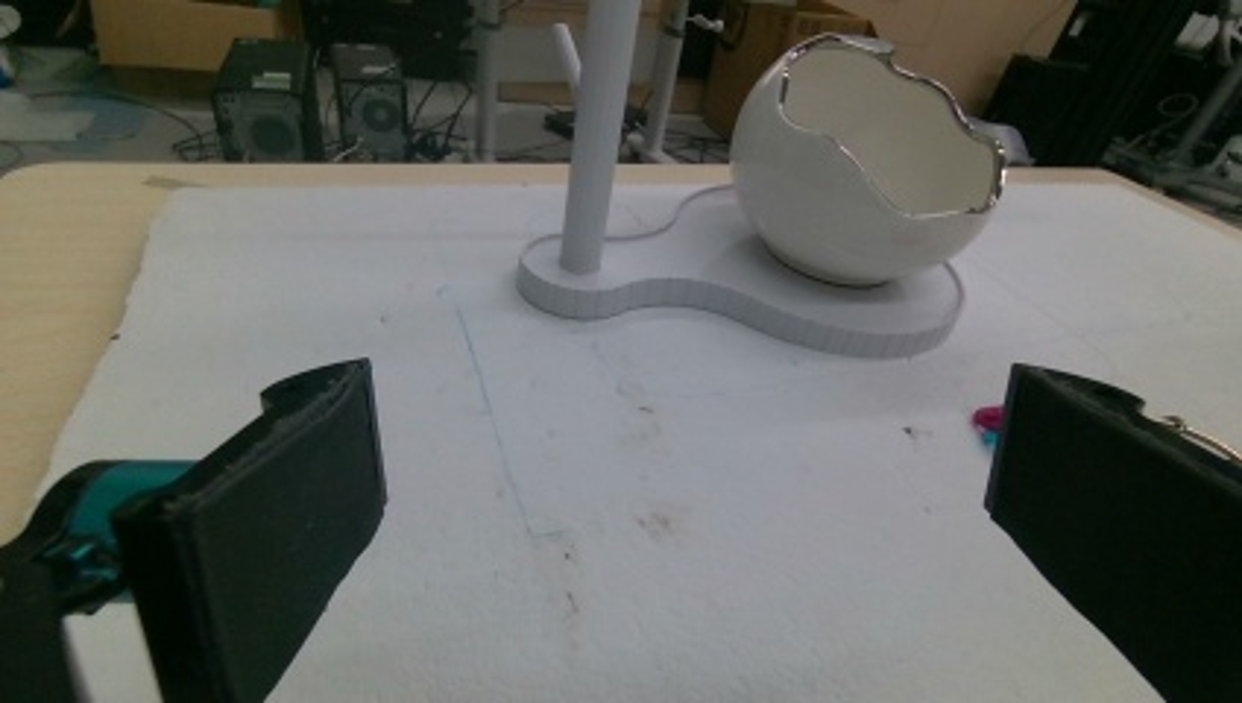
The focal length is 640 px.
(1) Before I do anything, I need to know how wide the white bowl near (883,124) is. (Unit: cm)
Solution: 12.7 centimetres
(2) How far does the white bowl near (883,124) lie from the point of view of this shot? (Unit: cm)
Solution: 35.9 centimetres
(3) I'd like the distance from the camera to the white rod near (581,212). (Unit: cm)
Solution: 29.0 centimetres
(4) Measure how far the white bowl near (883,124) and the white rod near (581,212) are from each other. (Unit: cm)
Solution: 19.2 centimetres
